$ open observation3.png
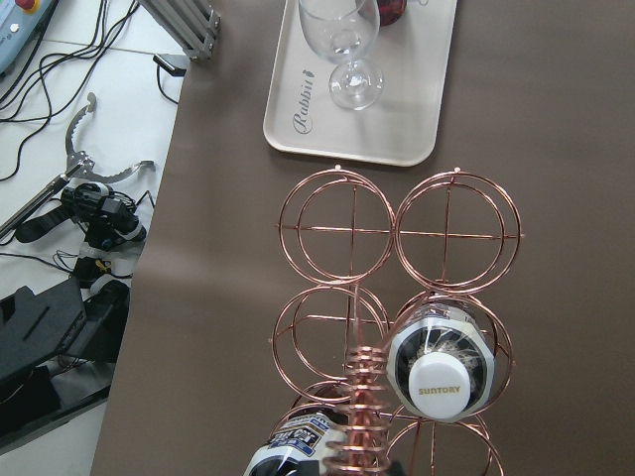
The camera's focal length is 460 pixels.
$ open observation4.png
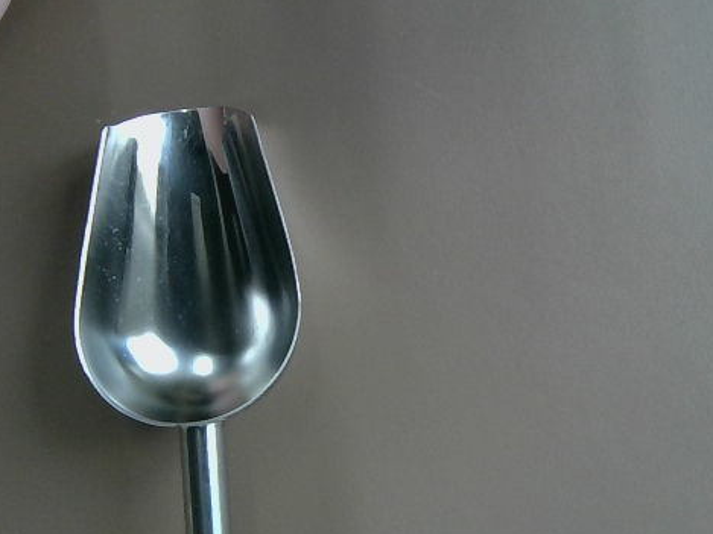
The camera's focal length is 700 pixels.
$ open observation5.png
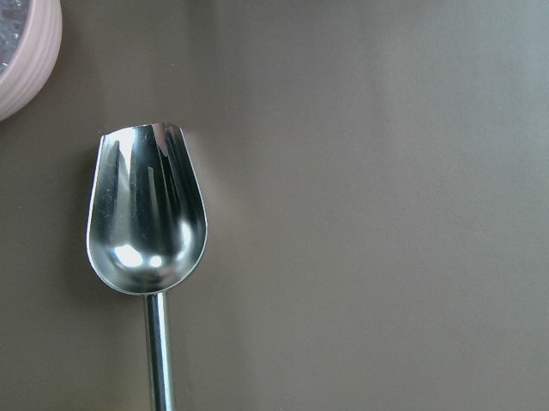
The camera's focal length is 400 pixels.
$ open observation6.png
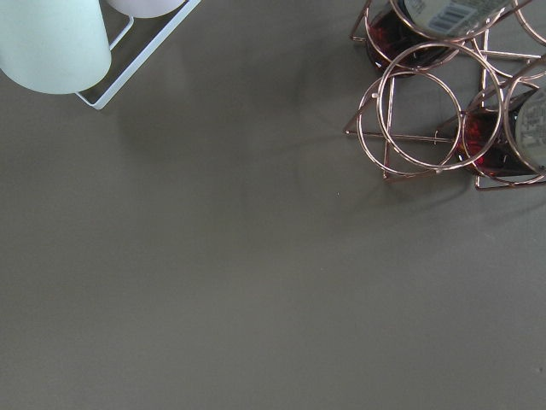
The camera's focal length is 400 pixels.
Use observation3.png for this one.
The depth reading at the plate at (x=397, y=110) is 0.583 meters.
